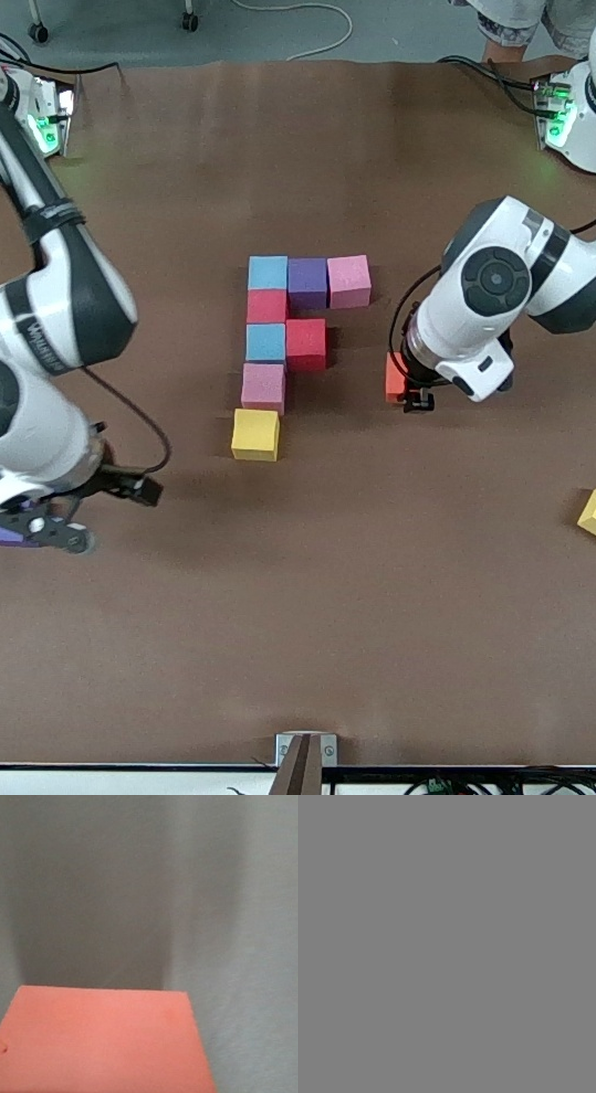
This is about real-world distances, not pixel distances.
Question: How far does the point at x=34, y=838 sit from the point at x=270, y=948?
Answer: 11.5 cm.

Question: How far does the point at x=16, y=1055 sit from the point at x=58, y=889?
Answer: 10.3 cm.

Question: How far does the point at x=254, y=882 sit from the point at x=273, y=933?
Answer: 2.4 cm.

